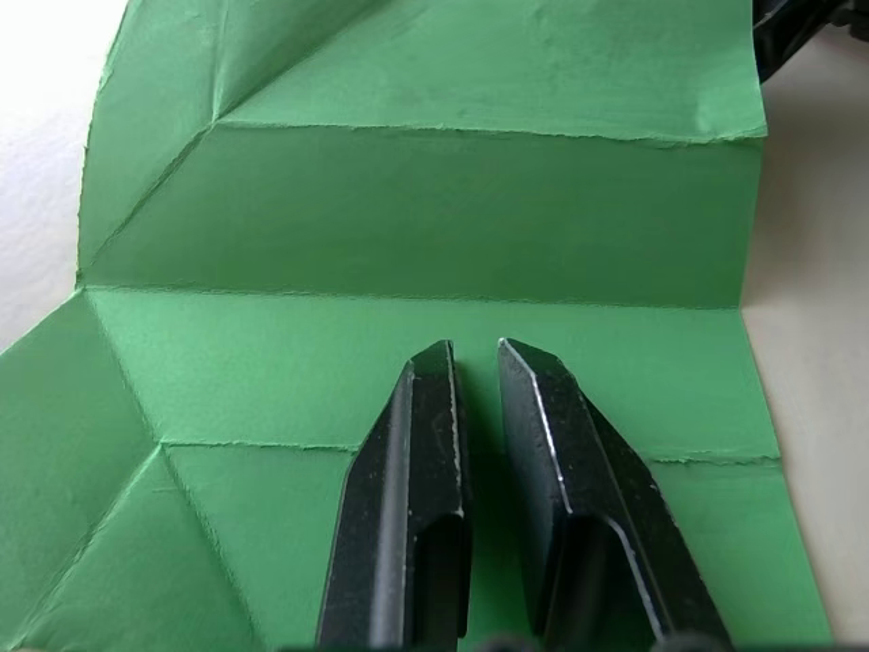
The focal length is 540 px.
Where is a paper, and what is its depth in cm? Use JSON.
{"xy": [336, 186], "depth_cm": 10.8}
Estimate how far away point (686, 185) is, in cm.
10.8
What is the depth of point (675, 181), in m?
0.108
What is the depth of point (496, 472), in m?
0.088
